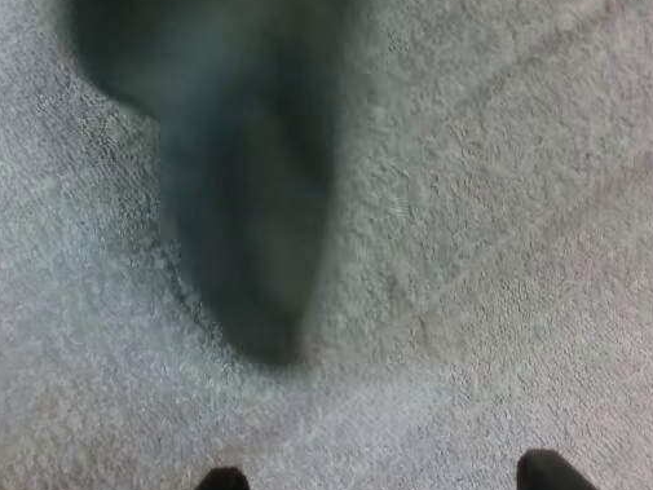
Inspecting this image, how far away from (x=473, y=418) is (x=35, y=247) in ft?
0.582

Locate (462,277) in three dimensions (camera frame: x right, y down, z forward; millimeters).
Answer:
(55, 13, 315)

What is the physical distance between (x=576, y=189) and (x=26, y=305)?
0.223 m

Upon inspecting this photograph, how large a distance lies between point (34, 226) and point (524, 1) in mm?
224

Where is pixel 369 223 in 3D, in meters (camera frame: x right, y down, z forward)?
(0.017, -0.009, 0.316)

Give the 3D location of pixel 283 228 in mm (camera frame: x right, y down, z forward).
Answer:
(-17, -7, 312)

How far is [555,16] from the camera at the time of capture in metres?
0.349

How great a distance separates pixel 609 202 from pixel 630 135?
0.033 meters

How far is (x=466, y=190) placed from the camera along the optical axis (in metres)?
0.325

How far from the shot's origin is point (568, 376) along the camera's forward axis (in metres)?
0.310

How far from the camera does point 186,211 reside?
0.309 metres

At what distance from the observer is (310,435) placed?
0.291 metres

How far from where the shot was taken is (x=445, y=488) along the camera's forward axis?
0.291 meters

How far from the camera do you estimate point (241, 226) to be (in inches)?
12.18

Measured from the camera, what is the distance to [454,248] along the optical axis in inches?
12.50

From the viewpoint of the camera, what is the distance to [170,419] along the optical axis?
0.286m

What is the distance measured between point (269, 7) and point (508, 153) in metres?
0.115

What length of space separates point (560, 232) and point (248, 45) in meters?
0.148
